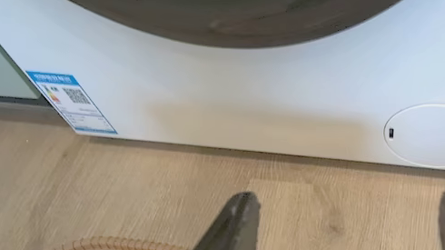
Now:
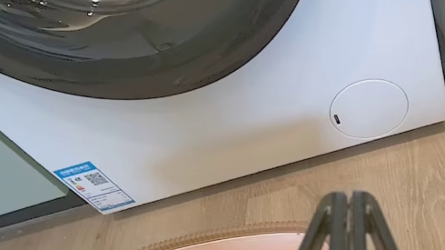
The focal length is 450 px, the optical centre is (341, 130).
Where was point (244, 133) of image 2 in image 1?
[273, 110]
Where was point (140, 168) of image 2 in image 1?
[133, 102]
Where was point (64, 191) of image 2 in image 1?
[35, 94]
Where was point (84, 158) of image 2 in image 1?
[66, 70]
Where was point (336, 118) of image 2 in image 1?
[391, 132]
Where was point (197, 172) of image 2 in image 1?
[200, 129]
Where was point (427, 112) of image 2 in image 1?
out of view
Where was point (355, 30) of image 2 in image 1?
out of view
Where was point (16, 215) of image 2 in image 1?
out of view
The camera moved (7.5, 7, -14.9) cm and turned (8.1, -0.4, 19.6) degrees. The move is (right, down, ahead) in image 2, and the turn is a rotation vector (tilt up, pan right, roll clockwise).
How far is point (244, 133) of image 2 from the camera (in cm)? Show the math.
Same point in image 1: (273, 110)
Lens distortion: small
With the camera's turn undone = (273, 110) rotated by (-8.1, 0.4, -19.6) degrees = (284, 196)
Disparity in y = 196 - 133 = 63 px
Pixels from centre = 196 - 130 = 66 px
Depth = (focal length · move down - pixels from centre · move ahead) / disparity = (450 · 7 - 66 · (-14.9)) / 63 = (3150 - (-983.4)) / 63 = 4133.4 / 63 = 65.6 cm
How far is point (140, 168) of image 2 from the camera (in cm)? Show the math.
Same point in image 1: (133, 102)
Lens distortion: small
With the camera's turn undone = (133, 102) rotated by (-8.1, 0.4, -19.6) degrees = (148, 236)
Disparity in y = 236 - 168 = 68 px
Pixels from centre = 236 - 130 = 106 px
Depth = (focal length · move down - pixels from centre · move ahead) / disparity = (450 · 7 - 106 · (-14.9)) / 68 = (3150 - (-1579.4)) / 68 = 4729.4 / 68 = 69.5 cm
